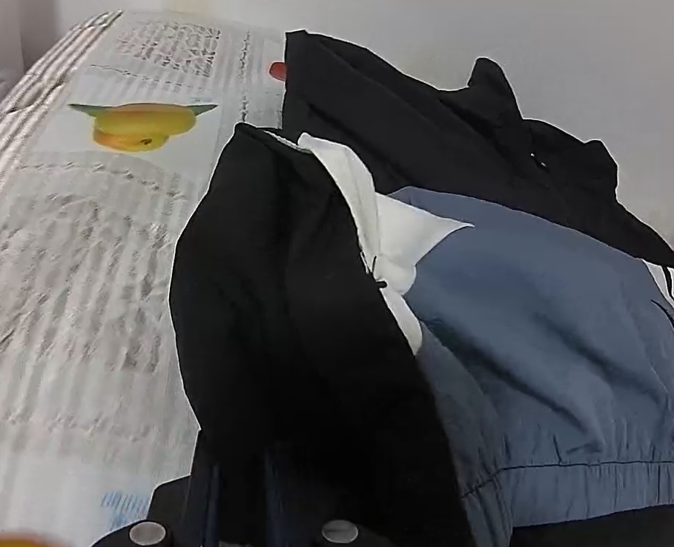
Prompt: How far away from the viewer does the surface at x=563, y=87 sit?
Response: It's about 0.465 metres away.

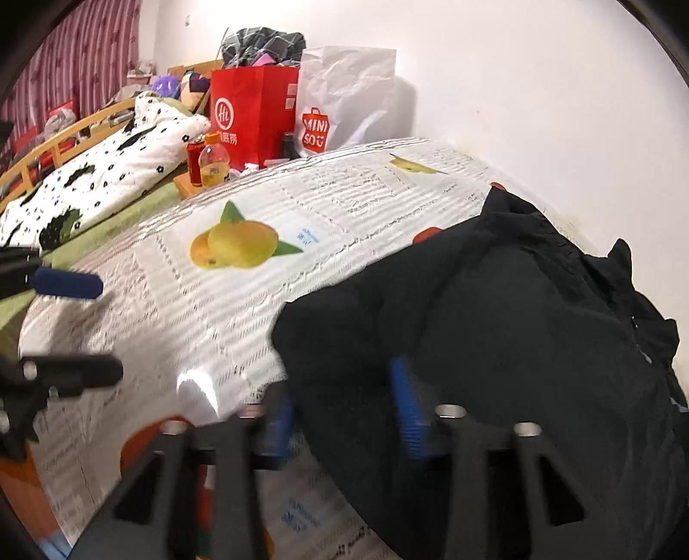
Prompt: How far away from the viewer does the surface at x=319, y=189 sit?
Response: It's about 0.251 metres away.

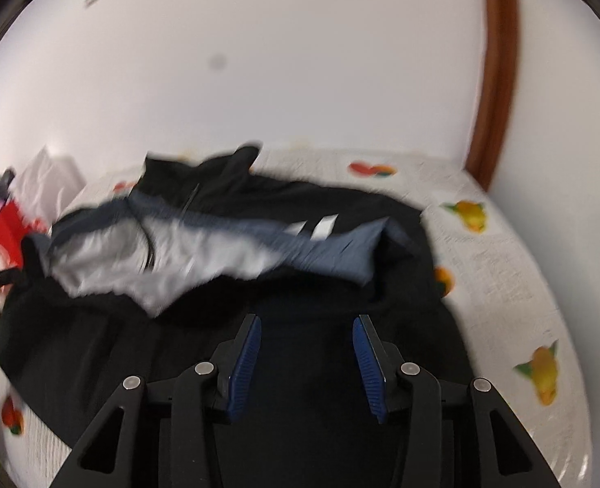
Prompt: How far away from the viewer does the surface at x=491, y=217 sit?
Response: It's about 0.290 metres away.

